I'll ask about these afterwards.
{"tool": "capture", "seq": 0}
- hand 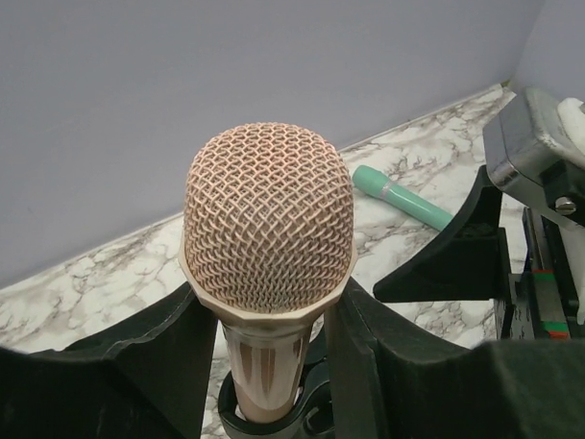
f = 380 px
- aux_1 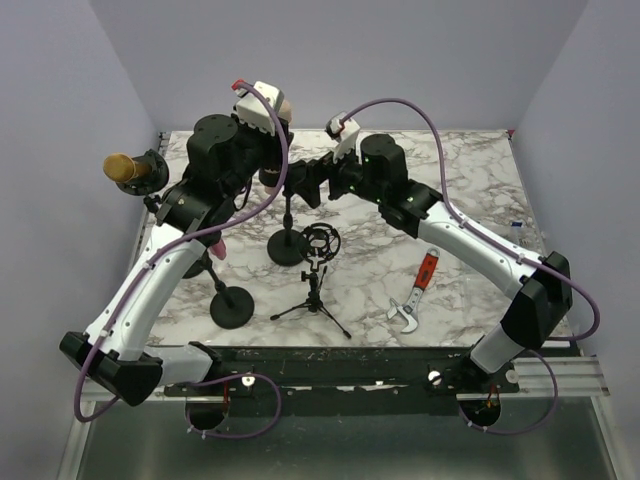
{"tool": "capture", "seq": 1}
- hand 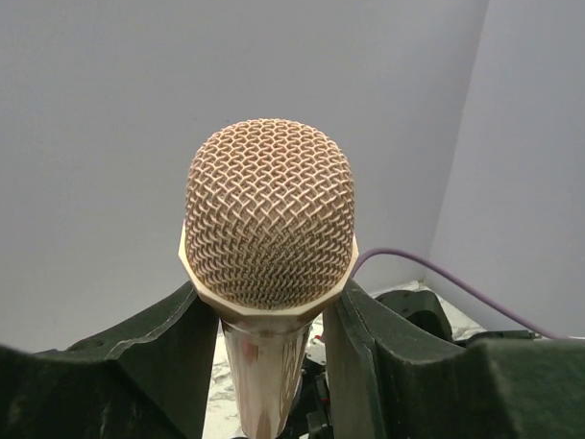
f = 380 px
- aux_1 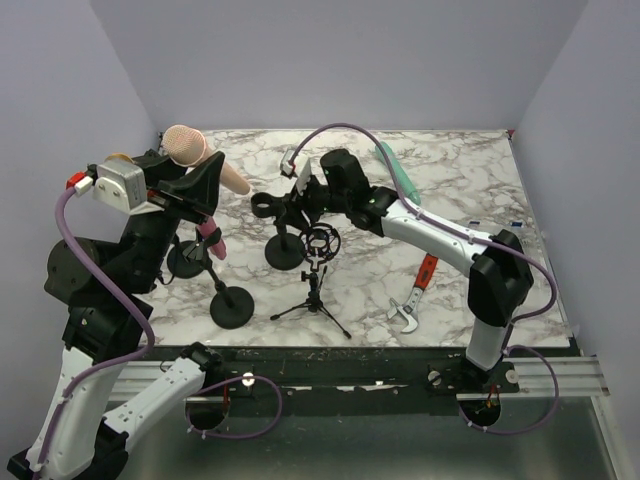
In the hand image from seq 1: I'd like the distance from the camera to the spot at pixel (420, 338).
Approximately 3.1 inches
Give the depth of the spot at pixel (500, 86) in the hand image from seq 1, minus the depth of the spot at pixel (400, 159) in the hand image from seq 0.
5.8 inches
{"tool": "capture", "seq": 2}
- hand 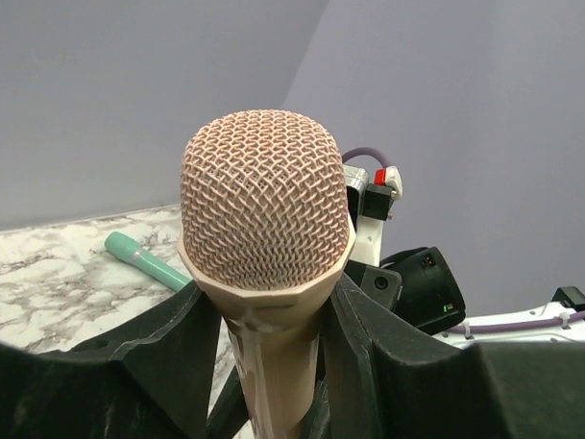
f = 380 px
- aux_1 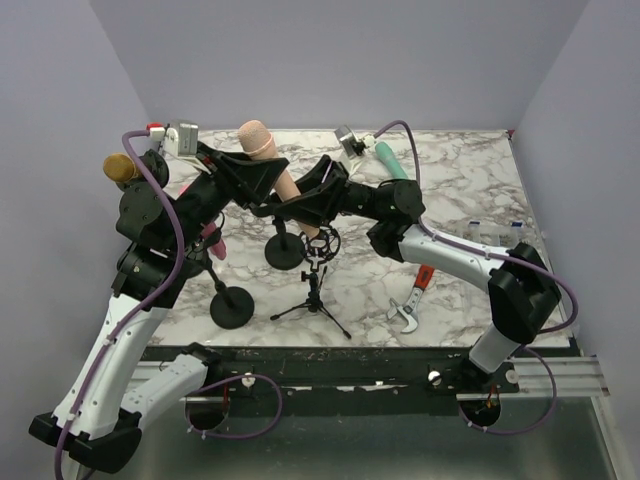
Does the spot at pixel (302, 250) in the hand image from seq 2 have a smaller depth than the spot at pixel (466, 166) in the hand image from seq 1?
Yep
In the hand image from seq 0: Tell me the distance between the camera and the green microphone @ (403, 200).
Approximately 25.0 inches
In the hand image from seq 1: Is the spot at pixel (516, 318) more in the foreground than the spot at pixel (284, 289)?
Nope
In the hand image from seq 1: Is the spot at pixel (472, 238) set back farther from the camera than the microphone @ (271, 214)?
Yep
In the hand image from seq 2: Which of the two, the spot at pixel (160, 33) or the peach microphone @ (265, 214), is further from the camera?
The spot at pixel (160, 33)
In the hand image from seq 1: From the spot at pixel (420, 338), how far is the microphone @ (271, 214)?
Approximately 1.6 inches
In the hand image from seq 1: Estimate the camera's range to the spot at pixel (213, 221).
Approximately 3.5 inches
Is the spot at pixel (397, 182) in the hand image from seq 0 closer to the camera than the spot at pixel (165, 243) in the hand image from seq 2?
Yep
